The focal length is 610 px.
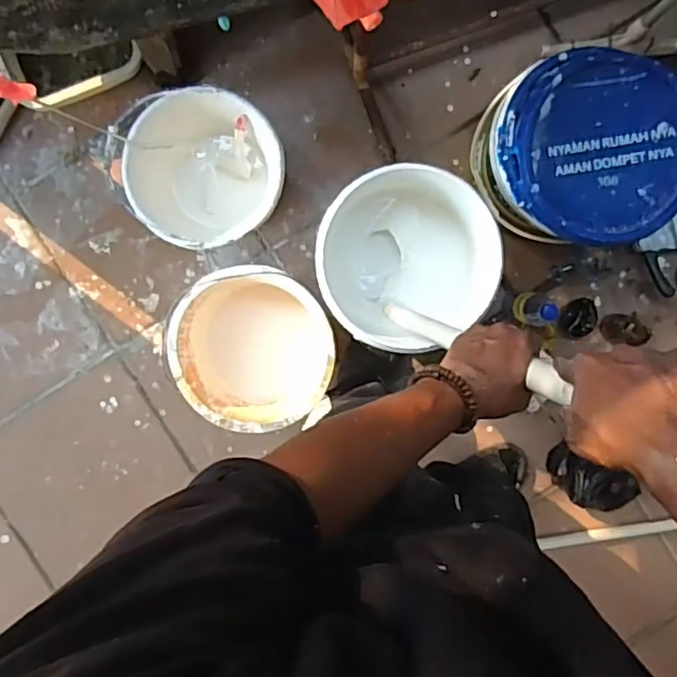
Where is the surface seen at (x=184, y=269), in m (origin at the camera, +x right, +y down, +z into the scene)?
(-0.331, -0.152, 1.321)

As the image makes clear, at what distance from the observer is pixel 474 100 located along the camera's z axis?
50.03 inches

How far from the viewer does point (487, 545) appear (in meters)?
0.417

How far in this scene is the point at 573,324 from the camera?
1318 mm

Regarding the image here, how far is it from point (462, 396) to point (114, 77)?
103.6 cm

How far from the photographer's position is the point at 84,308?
132.1 centimetres

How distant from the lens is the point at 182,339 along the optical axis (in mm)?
1103

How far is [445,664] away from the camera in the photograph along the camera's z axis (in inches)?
9.66

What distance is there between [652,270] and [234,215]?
90.5 centimetres

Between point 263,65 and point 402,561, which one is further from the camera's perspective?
point 263,65

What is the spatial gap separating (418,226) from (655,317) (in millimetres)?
598

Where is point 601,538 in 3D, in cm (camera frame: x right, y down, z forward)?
(56.6, 42.5, 132.0)

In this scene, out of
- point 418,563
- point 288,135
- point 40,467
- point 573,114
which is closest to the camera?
point 418,563

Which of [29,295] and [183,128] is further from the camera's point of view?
[29,295]

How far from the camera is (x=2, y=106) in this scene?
1251 millimetres

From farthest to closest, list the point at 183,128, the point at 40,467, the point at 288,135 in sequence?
the point at 40,467, the point at 288,135, the point at 183,128

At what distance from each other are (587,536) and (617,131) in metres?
0.864

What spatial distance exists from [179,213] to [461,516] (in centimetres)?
93.3

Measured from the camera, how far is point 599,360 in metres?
0.439

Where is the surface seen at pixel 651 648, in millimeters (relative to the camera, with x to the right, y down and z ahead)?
(637, 626, 1263)

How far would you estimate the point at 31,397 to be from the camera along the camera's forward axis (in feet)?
4.398

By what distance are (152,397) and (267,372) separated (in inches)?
11.60

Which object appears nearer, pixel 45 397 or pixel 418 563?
pixel 418 563
